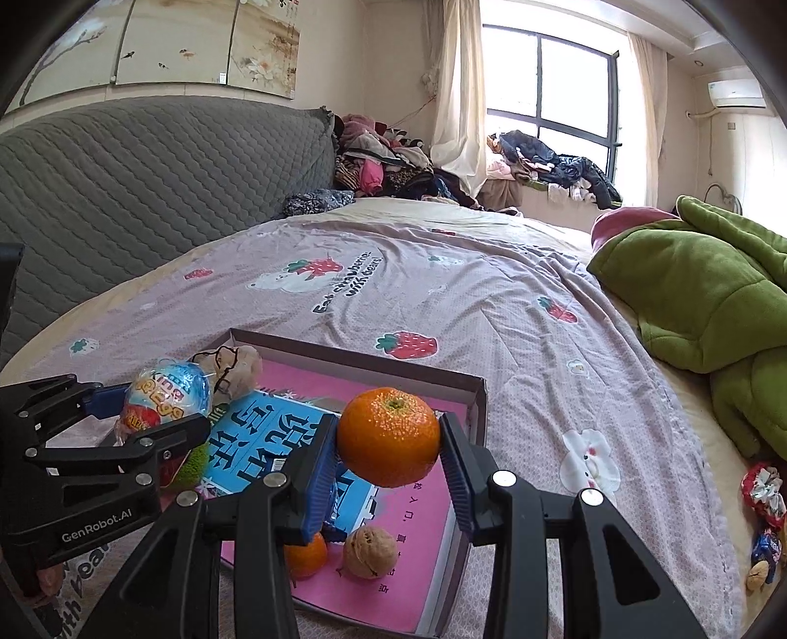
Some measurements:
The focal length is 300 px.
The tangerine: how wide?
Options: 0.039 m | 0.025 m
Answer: 0.039 m
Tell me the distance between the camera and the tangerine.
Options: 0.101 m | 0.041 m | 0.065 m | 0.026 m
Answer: 0.101 m
